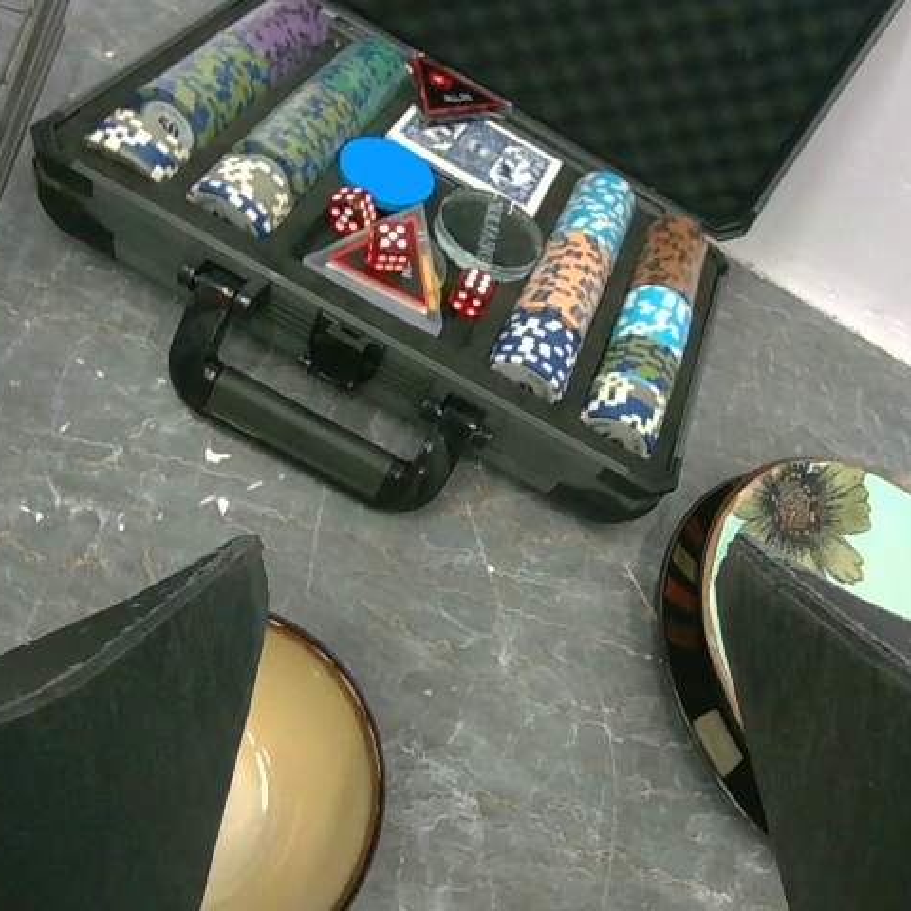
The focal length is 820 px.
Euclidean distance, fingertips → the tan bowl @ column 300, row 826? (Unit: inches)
about 6.5 inches
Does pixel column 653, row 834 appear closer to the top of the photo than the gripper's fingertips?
no
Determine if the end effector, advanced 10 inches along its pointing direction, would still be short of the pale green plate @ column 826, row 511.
no
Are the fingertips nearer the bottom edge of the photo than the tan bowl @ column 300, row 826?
no
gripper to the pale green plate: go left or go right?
right
